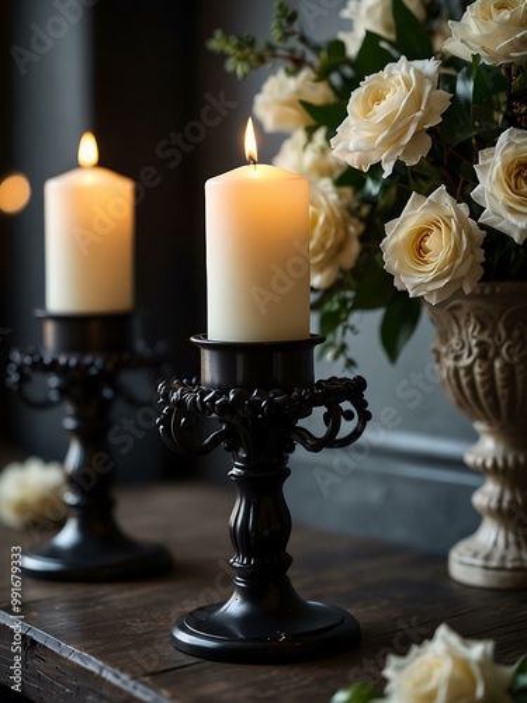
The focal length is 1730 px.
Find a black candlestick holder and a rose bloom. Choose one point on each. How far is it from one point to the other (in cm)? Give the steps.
Black candlestick holder: at (262, 506), depth ≈ 119.8 cm
Rose bloom: at (391, 115), depth ≈ 121.7 cm
Gap in the image plane ≈ 28.8 cm
Depth gap = 121.7 - 119.8 = 1.9 cm
Total distance = sqrt(gap in the image plane^2 + depth gap^2) = sqrt(28.8^2 + 1.9^2) = 28.9 cm
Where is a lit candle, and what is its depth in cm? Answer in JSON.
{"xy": [256, 252], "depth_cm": 116.6}
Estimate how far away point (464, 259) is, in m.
1.213
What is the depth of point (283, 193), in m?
1.166
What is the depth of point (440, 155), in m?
1.292
